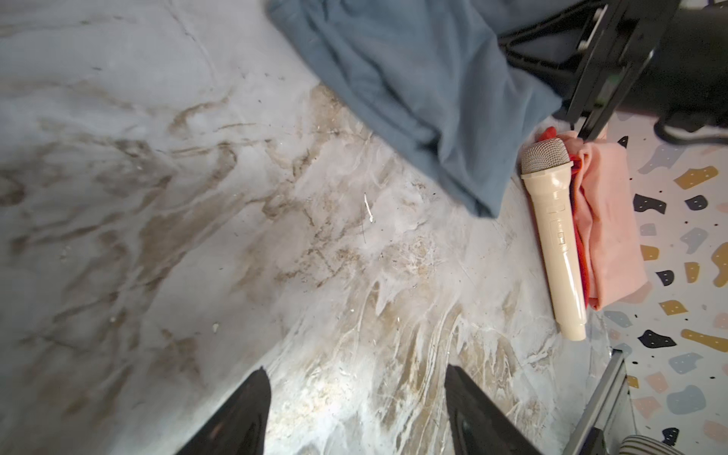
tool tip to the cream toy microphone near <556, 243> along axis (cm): 20.1
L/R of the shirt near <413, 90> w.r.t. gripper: right
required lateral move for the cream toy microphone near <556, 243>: right
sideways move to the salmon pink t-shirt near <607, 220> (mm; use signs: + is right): 319
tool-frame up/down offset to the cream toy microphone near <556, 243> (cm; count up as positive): -5.3
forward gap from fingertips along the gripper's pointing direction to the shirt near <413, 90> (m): 0.142
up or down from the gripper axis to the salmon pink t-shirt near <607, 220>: down
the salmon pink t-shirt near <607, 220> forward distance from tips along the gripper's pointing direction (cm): 23.5
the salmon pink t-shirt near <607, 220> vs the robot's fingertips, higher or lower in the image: higher
